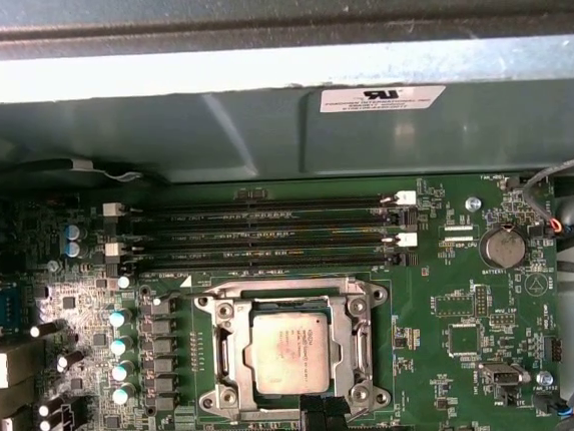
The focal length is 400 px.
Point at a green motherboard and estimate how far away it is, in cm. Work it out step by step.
Pixel: (233, 283)
Opposite edges: (21, 327), (557, 327)
Span in the image = 557 - 21 = 536 px
Real span ≈ 29.2 cm
Depth = focal length · real span / span in the image = 400 · 29.2 / 536 = 21.8 cm
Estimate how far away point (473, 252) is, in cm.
21.1
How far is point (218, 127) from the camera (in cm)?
13.2
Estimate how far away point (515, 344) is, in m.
0.211
